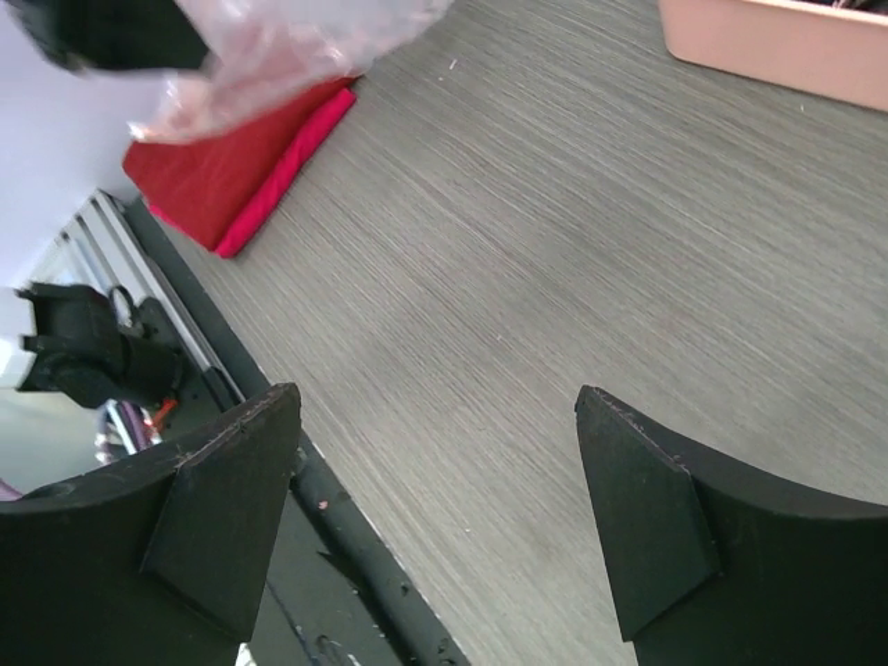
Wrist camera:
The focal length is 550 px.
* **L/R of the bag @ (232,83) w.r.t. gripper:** left
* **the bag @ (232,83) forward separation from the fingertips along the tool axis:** 26.1 cm
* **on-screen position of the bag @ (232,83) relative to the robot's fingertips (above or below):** above
